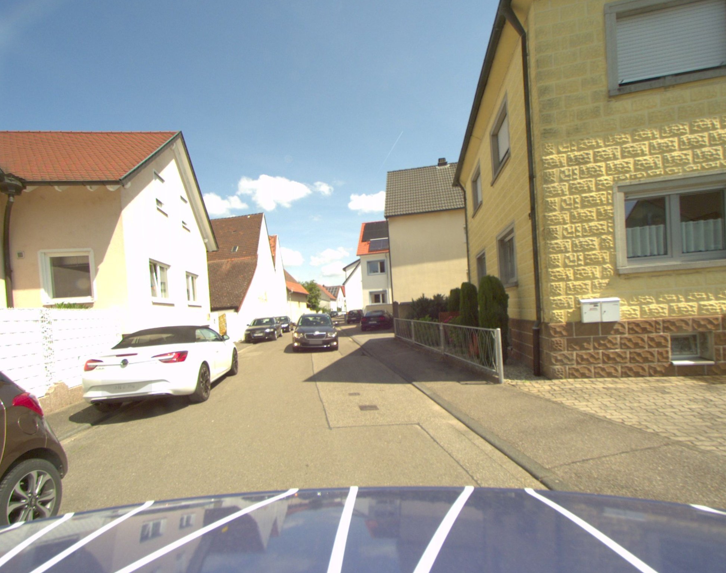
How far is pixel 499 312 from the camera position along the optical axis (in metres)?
7.29

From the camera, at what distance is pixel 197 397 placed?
5.86 metres

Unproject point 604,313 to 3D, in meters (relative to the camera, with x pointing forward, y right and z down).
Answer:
(5.54, 3.85, 0.45)

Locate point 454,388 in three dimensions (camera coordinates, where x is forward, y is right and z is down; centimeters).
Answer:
(653, 177, 200)

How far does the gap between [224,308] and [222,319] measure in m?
0.73

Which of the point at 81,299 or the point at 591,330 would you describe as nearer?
the point at 591,330

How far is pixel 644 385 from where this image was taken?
5.43m

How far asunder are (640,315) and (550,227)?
1981mm

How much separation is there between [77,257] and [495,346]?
1034 cm

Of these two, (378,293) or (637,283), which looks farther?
(378,293)

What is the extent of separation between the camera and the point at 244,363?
38.6 feet

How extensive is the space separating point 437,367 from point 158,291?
912 cm

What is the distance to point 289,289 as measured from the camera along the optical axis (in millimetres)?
45158

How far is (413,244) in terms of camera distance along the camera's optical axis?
19.1 m

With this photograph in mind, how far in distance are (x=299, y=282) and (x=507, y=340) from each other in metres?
50.2

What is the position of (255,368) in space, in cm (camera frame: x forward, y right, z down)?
(1043, -339, 260)

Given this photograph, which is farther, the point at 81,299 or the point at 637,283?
the point at 81,299

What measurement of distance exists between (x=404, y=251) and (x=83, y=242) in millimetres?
14112

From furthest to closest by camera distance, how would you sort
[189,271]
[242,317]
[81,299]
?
[242,317] > [189,271] > [81,299]

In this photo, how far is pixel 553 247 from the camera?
5824 millimetres

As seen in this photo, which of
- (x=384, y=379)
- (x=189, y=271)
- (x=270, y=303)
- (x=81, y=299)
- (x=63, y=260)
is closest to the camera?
(x=384, y=379)

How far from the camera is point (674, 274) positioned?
5451 millimetres

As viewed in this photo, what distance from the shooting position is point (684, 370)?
18.3 feet
